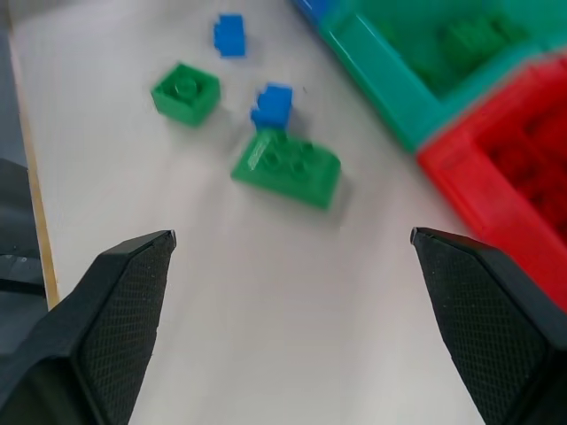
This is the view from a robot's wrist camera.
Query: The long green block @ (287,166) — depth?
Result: Roughly 0.200 m.
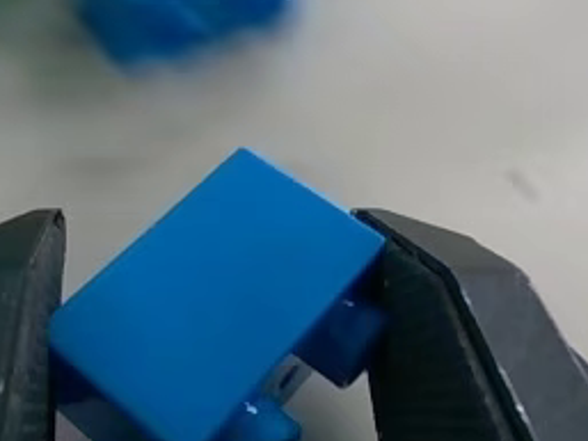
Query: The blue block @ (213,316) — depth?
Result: Roughly 0.088 m.
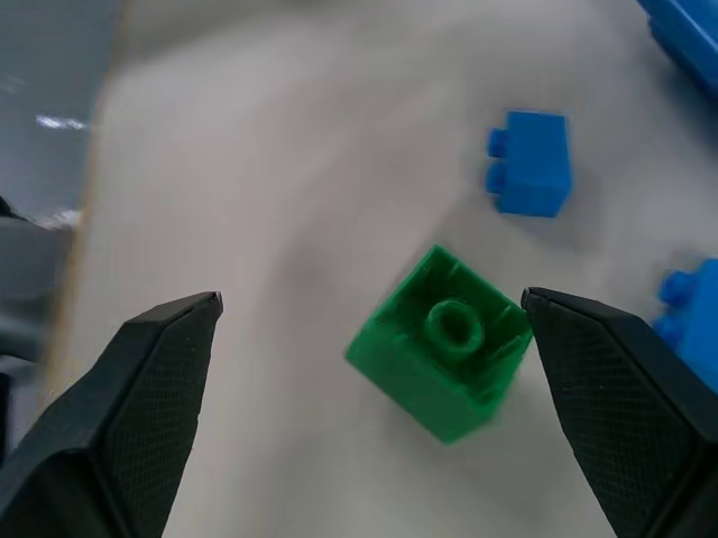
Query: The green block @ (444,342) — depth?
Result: Roughly 0.106 m.
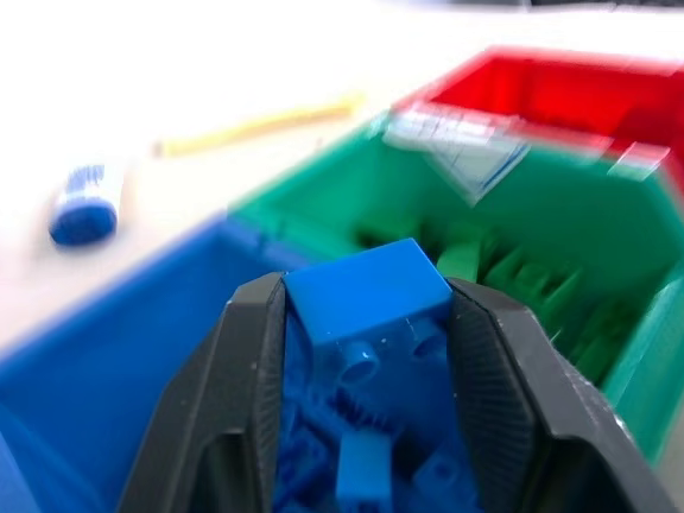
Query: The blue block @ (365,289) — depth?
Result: Roughly 0.095 m.
